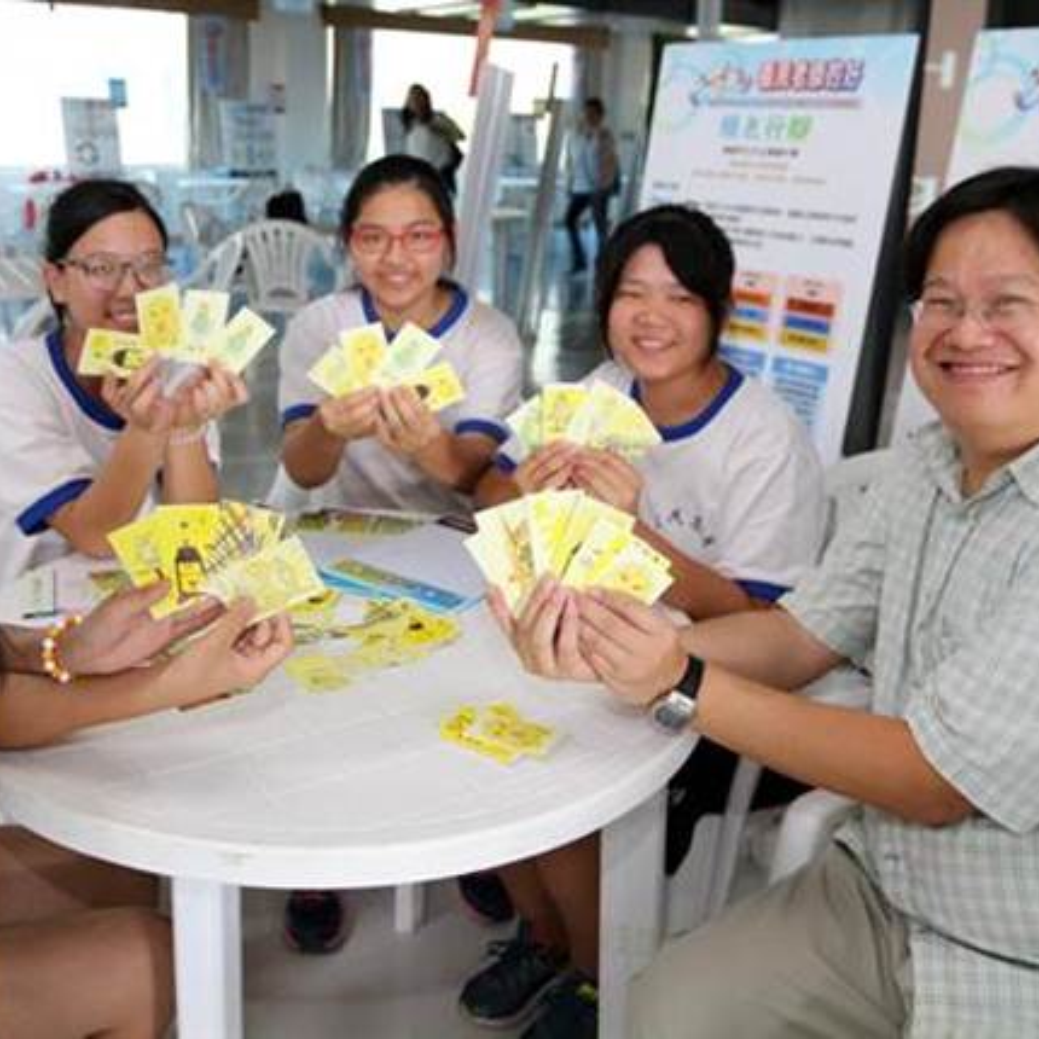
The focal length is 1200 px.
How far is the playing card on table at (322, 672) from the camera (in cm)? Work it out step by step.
Edge pixels: (286, 671), (352, 671)
Real span: about 8.4 cm
Span in pixels = 352 - 286 = 66 px
Distance from the camera = focal length * real span / span in pixels = 1200 * 8.4 / 66 = 152.7 cm
